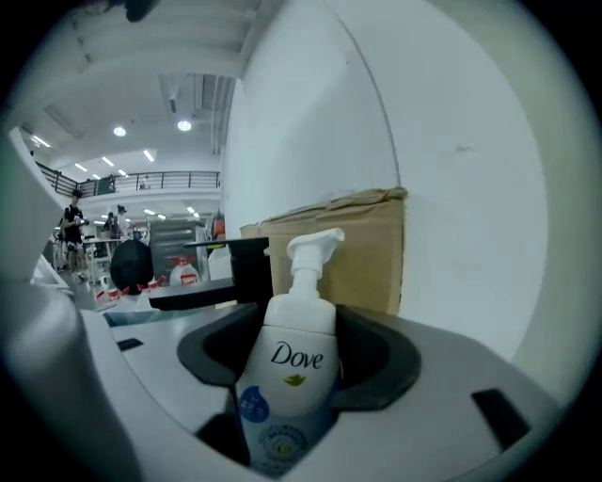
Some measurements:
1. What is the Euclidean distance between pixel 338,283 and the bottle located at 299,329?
roughly 6.7 cm
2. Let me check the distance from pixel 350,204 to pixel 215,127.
My estimate is 598.6 cm.
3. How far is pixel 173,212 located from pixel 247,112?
Straight line: 669.2 cm.
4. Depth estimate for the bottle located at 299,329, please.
About 6.7 cm.
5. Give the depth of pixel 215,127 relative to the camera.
Approximately 374.7 cm.
